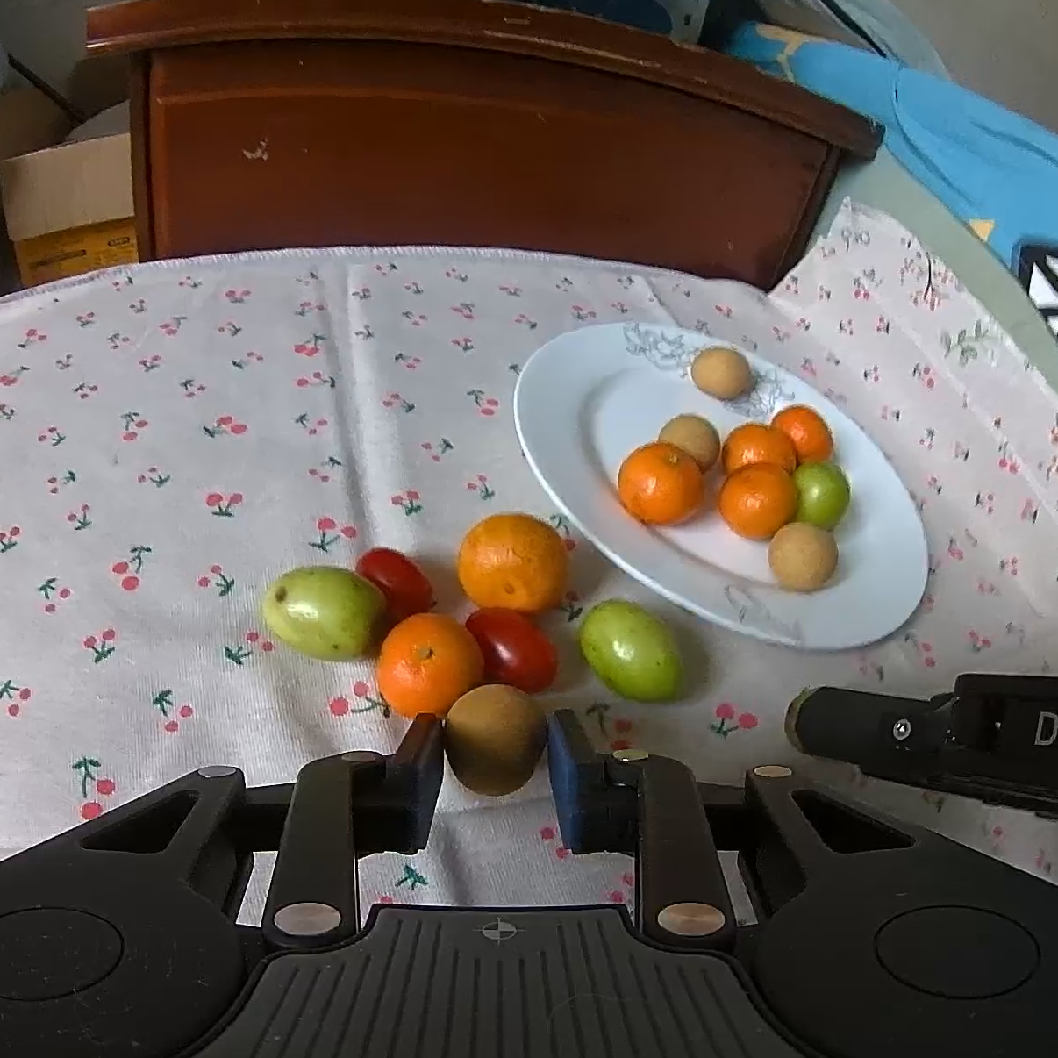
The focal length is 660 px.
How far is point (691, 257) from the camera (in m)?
0.410
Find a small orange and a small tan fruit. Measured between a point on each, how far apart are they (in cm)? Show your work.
Small orange: pixel (429, 659), depth ~ 17.1 cm
Small tan fruit: pixel (799, 552), depth ~ 22.6 cm
Difference across the image ~ 13.3 cm
Depth difference = 22.6 - 17.1 = 5.5 cm
Straight-line distance = sqrt(difference across the image**2 + depth difference**2) = sqrt(13.3**2 + 5.5**2) = 14.4 cm
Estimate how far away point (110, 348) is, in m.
0.267
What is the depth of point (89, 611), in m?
0.182
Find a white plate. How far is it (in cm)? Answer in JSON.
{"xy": [599, 389], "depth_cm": 29.6}
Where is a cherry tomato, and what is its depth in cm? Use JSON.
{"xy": [522, 659], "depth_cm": 18.8}
